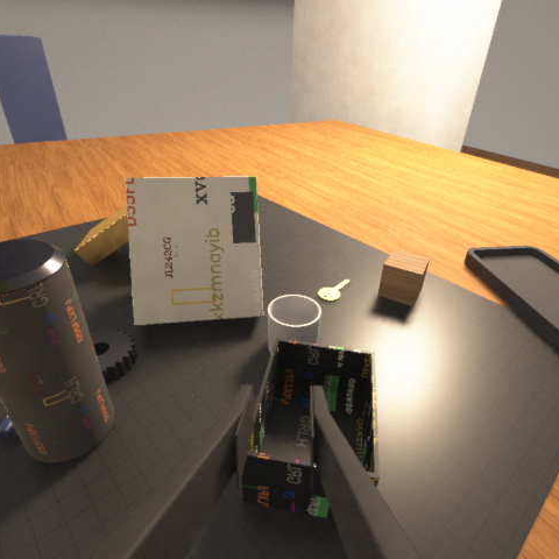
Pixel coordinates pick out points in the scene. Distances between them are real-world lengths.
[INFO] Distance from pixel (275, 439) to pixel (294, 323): 11.8 cm
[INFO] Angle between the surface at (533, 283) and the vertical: 90 degrees
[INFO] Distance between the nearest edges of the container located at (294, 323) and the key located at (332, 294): 5.8 cm
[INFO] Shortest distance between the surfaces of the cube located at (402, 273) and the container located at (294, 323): 10.5 cm
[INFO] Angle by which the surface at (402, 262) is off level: 1 degree
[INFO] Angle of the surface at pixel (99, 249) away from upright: 0 degrees
